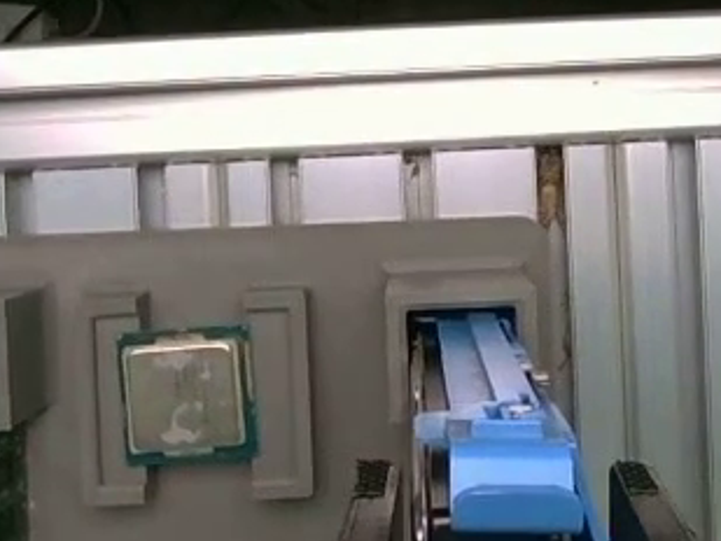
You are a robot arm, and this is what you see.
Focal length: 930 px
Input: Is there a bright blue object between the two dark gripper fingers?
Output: Yes, a bright blue object is located between the two gripper fingers.
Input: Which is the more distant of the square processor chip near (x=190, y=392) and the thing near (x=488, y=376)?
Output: The more distant is the square processor chip.
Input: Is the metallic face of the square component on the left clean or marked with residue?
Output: The metallic face is marked with patchy residue.
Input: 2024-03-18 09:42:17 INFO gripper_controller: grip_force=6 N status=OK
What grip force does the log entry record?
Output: The log entry records a grip force of 6 N.
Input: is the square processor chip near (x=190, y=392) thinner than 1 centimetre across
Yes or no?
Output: No.
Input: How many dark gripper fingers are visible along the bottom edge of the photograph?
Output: Two dark gripper fingers are visible along the bottom edge.
